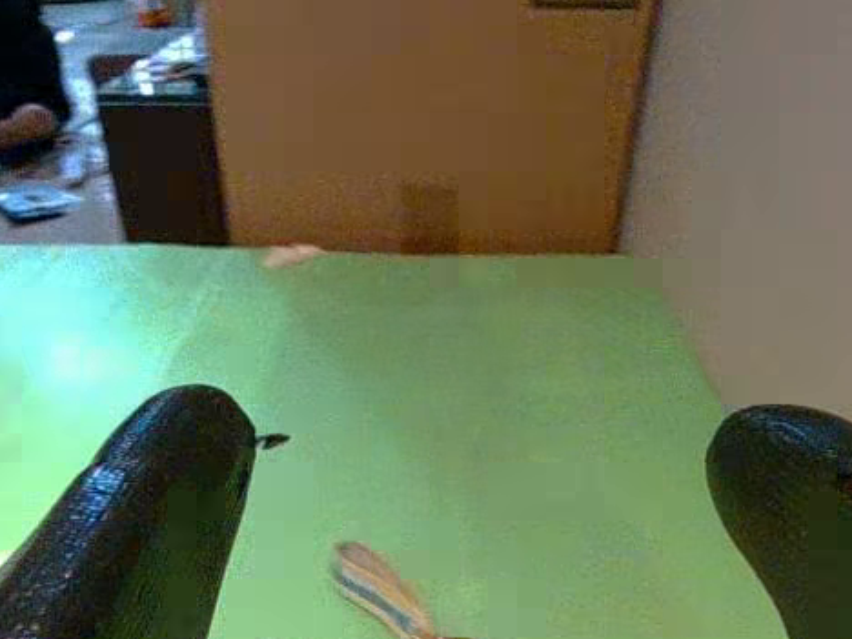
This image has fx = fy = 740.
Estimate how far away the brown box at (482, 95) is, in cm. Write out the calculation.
True size ≈ 31.5 cm
Edges: (213, 95), (636, 95)
Apparent size = 636 - 213 = 423 px
Depth = focal length × true size / apparent size = 740 × 31.5 / 423 = 55.1 cm
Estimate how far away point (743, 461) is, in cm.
9.6
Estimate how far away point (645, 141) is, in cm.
55.2
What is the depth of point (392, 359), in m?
0.452
